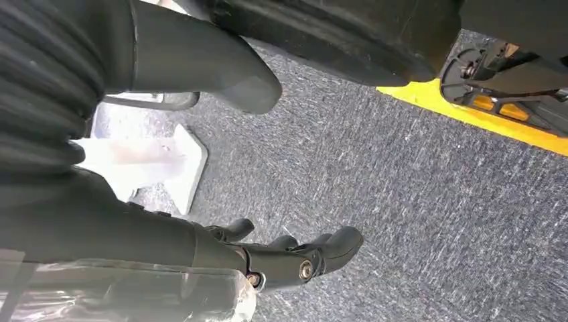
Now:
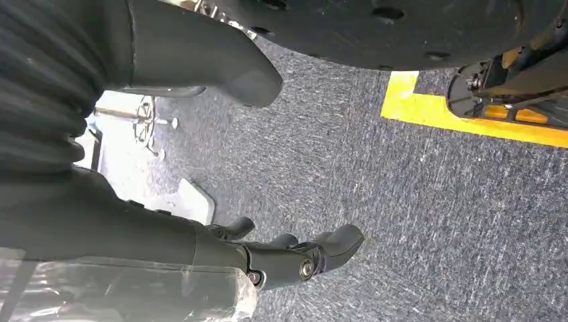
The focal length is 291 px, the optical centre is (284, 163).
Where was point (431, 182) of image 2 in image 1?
[411, 161]
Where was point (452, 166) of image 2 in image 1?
[433, 149]
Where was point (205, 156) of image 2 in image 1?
[203, 105]
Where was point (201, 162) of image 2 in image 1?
[198, 110]
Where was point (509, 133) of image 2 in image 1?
[491, 125]
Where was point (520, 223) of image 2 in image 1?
[481, 210]
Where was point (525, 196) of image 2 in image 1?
[491, 187]
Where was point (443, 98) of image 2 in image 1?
[437, 80]
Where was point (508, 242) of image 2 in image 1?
[466, 225]
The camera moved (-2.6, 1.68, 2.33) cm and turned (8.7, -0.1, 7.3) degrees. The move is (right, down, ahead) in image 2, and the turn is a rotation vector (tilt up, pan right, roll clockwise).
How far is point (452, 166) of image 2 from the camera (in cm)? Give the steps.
Same point in image 1: (433, 149)
Lens distortion: small
Corrected for the turn = (433, 149) rotated by (-8.7, 0.1, -7.3) degrees = (433, 174)
Shift in x = 433 - 452 = -19 px
Pixels from centre = 433 - 284 = 149 px
Depth = (focal length · move right - pixels from centre · move ahead) / shift = (291 · (-2.6) - 149 · 2.33) / (-19) = (-756.6 - 347.17) / (-19) = -1103.77 / (-19) = 58.1 cm
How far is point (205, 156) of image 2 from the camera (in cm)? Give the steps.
Same point in image 1: (203, 105)
Lens distortion: small
Corrected for the turn = (203, 105) rotated by (-8.7, 0.1, -7.3) degrees = (201, 160)
Shift in x = 201 - 205 = -4 px, too small to triangulate
Estimated depth ≈ 129.5 cm
